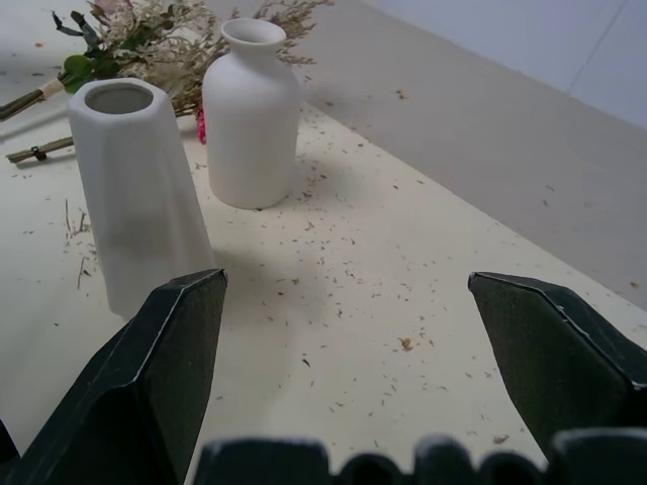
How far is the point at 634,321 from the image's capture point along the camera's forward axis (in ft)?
1.111

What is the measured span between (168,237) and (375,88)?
1.457 feet

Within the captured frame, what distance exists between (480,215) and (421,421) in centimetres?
23.3

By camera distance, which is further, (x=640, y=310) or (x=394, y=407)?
(x=640, y=310)

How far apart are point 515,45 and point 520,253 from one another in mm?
448

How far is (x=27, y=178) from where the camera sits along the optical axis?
0.340m

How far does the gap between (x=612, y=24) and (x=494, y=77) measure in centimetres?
16.9

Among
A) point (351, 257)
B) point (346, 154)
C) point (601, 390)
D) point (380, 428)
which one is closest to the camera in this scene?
point (601, 390)

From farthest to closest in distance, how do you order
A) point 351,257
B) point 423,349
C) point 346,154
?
point 346,154 > point 351,257 > point 423,349

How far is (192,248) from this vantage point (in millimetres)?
240

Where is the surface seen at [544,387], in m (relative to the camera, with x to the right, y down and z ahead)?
(0.043, 0.028, 0.075)

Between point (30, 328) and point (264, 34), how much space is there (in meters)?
0.257

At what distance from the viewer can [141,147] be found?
7.33 inches

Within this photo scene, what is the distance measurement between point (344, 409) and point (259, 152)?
198mm

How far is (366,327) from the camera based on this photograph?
11.60 inches

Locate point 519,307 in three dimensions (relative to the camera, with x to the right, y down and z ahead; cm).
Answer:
(4.2, 1.4, 8.3)

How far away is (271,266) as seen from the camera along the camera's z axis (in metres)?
0.319

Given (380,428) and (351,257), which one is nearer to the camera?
(380,428)

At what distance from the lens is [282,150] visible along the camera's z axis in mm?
325

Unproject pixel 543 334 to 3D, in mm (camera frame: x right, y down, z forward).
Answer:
(43, 18, 75)

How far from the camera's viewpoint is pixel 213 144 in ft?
1.049

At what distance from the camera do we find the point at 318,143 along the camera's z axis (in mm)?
447
